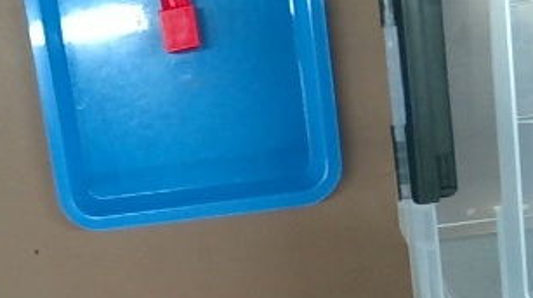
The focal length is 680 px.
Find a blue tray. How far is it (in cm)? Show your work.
Position in the image: (217, 129)
Opposite edges: (34, 54), (324, 9)
Size in pixels = sqrt((324 - 34)**2 + (54 - 9)**2) = 293 px
True size ~ 26.5 cm
Depth = focal length * true size / size in pixels = 680 * 26.5 / 293 = 61.5 cm
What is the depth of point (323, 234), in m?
0.65
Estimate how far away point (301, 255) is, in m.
0.65
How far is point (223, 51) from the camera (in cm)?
62.9
